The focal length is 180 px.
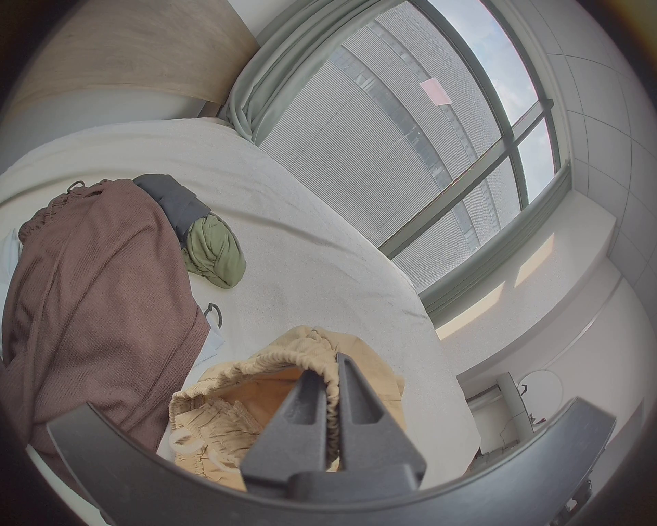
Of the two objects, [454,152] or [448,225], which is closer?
[454,152]

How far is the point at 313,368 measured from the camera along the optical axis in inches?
2.66

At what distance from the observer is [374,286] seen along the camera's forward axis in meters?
0.76

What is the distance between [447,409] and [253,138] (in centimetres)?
166.0

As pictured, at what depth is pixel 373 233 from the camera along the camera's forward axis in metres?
1.49

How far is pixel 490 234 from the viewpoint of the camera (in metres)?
1.45

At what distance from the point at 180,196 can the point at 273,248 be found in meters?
0.23

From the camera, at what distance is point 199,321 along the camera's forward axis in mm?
183

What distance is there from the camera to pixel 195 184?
0.33 meters

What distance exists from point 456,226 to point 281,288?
1652 mm

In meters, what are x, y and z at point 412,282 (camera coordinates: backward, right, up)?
(-1.720, 0.868, -0.200)

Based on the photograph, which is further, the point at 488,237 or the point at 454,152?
the point at 488,237

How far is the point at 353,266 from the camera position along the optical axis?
2.394ft

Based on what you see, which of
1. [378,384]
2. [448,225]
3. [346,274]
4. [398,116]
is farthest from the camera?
[448,225]

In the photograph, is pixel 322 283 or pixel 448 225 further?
pixel 448 225

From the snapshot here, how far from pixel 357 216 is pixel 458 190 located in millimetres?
872

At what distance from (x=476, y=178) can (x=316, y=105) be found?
4.283ft

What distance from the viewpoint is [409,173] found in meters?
1.19

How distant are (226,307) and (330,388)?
0.785ft

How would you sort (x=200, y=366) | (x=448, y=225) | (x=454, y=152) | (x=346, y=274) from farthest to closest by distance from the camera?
(x=448, y=225) → (x=454, y=152) → (x=346, y=274) → (x=200, y=366)

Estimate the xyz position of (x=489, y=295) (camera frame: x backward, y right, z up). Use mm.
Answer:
(-1531, 1798, -353)

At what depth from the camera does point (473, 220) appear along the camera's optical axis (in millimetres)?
1343

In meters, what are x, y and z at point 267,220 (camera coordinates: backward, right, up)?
(-0.471, -0.168, 0.120)
